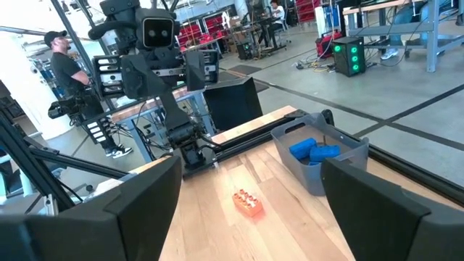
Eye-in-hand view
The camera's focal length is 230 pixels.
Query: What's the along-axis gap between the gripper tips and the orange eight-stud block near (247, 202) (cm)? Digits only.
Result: 29.5
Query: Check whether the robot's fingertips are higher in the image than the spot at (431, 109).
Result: no
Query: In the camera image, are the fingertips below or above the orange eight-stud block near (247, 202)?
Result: above
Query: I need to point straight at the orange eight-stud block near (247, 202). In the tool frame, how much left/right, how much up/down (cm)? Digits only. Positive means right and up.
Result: [2.1, -25.1]
